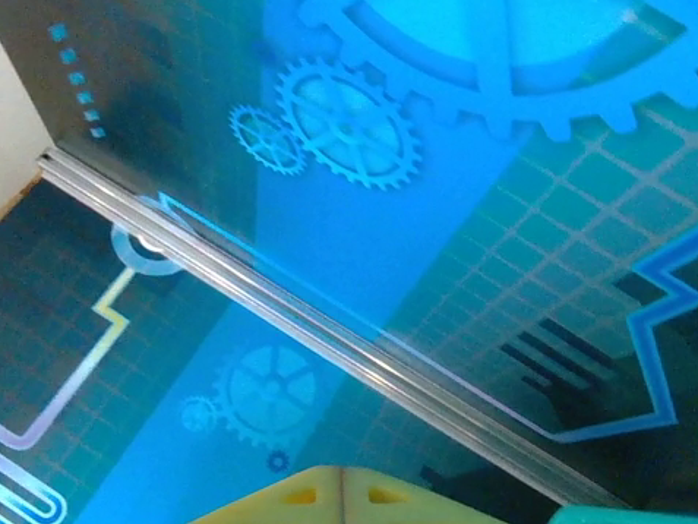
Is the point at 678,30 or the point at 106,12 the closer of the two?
the point at 678,30

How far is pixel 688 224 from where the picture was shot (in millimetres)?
332

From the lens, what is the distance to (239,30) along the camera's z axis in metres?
0.41

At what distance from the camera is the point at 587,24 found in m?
0.27

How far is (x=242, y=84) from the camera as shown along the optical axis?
1.513 ft

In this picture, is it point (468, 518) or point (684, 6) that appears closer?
point (468, 518)

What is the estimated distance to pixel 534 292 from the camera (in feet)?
1.55

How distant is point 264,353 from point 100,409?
222mm

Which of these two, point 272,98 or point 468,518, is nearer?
point 468,518

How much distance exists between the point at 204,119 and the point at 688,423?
51.7cm

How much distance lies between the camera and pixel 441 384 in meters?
0.76

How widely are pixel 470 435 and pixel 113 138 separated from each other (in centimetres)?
59.6

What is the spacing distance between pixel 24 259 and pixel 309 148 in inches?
20.26

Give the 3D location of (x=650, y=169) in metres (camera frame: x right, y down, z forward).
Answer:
(0.164, -0.051, 0.317)

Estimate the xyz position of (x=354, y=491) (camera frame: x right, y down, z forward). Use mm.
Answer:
(1, 32, 79)

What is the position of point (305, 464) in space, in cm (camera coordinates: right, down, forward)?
(-5.8, 26.5, 73.8)

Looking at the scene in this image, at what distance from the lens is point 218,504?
27.73 inches

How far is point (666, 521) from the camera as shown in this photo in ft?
1.63

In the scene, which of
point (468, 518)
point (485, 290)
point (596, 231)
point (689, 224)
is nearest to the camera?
point (468, 518)

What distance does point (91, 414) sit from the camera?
0.72m

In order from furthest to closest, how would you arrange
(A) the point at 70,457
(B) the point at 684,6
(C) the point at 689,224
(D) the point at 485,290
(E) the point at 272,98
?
(A) the point at 70,457
(D) the point at 485,290
(E) the point at 272,98
(C) the point at 689,224
(B) the point at 684,6

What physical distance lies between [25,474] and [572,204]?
27.23 inches

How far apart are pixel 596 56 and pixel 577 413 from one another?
436 millimetres
